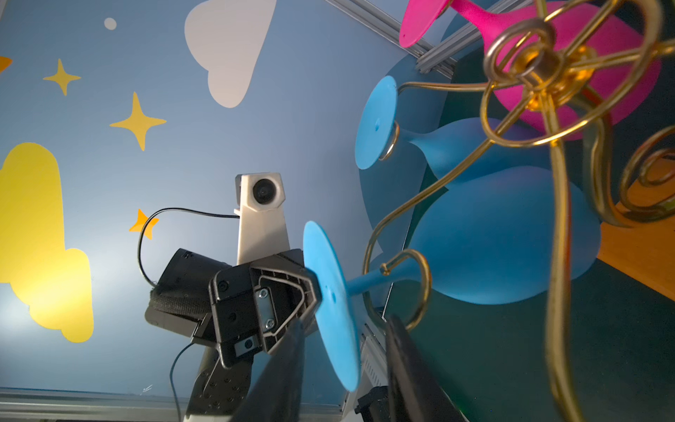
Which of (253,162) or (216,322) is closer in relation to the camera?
(216,322)

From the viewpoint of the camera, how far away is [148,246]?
545mm

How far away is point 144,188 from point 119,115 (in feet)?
0.482

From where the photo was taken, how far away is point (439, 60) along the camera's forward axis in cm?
60.8

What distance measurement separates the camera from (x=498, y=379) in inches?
14.76

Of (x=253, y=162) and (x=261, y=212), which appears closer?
(x=261, y=212)

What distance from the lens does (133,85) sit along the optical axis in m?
0.489

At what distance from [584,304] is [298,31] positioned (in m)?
0.711

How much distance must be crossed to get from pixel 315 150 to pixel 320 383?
2.054 ft

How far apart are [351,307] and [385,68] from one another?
26.79 inches

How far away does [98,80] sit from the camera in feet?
1.550

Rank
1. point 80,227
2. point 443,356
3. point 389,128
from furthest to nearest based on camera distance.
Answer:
1. point 80,227
2. point 443,356
3. point 389,128

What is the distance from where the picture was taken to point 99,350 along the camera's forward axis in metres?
0.551

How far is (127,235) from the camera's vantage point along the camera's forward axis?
53.0 cm

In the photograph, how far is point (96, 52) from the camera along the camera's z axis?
1.520 ft

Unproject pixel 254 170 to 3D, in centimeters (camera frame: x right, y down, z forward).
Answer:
(-20.3, -9.6, 58.3)

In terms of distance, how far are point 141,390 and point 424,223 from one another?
0.773 meters

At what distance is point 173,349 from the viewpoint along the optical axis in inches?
23.45

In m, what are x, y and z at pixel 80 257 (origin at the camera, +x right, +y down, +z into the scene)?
(-0.538, 0.089, 0.512)

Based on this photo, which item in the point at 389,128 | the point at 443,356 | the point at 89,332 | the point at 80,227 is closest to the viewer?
the point at 389,128

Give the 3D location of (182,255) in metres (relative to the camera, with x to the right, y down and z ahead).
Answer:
(-0.155, 0.041, 0.243)

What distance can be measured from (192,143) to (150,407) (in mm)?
571
